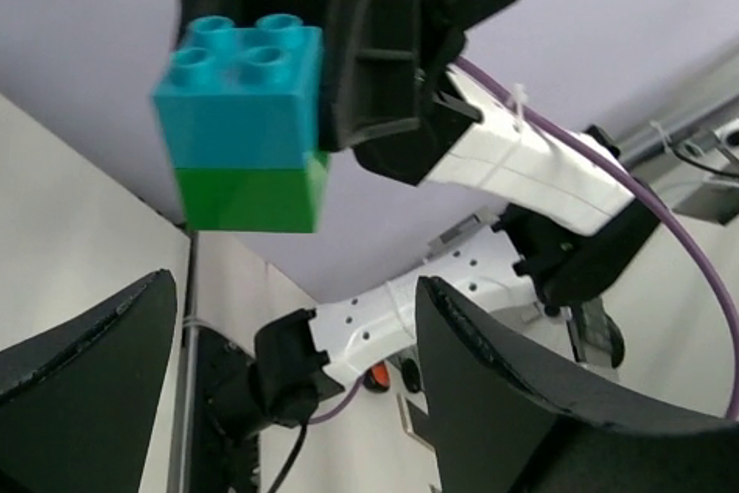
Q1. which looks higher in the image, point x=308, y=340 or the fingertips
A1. The fingertips

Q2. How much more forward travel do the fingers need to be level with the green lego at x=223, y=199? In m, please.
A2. 0.011 m

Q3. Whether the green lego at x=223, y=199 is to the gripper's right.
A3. No

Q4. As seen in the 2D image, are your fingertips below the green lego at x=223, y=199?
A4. Yes

